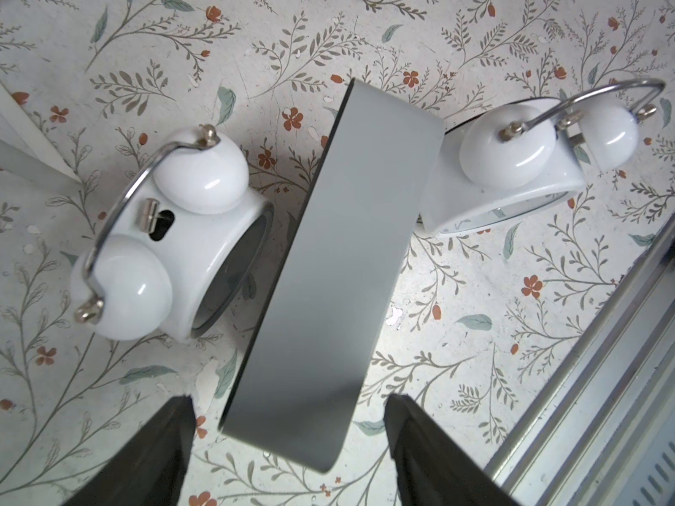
Q: The spot at pixel column 269, row 60 is it farther from camera than the spot at pixel column 328, row 424? Write 1 for yes and 0 for no.
A: 1
Q: Which would the camera see as farther away: the spot at pixel column 79, row 128 or the spot at pixel column 452, row 395? Reply in plain English.
A: Of the spot at pixel column 79, row 128 and the spot at pixel column 452, row 395, the one farther from the camera is the spot at pixel column 452, row 395.
Q: Can you see whether the spot at pixel column 441, row 81 or the spot at pixel column 282, row 194 is farther from the camera? Reply in plain English.
A: Given the spot at pixel column 441, row 81 and the spot at pixel column 282, row 194, the farther one from the lens is the spot at pixel column 441, row 81.
Q: Is the spot at pixel column 476, row 448 nearer than 10cm to the camera or not? Write 1 for yes and 0 for no.
A: 0
